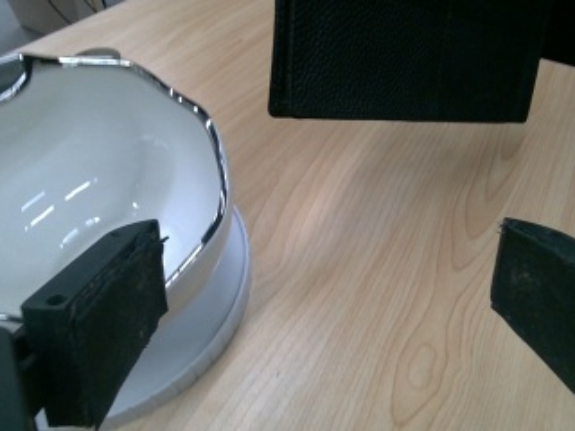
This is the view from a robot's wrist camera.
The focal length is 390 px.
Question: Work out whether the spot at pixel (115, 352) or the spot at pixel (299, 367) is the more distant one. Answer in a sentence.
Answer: Of the spot at pixel (115, 352) and the spot at pixel (299, 367), the one with the larger depth is the spot at pixel (299, 367).

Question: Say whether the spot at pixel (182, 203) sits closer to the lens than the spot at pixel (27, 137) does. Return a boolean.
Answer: false

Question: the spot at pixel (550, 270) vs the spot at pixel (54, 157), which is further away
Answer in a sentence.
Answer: In this photo, of the spot at pixel (550, 270) and the spot at pixel (54, 157), the more distant one is the spot at pixel (54, 157).

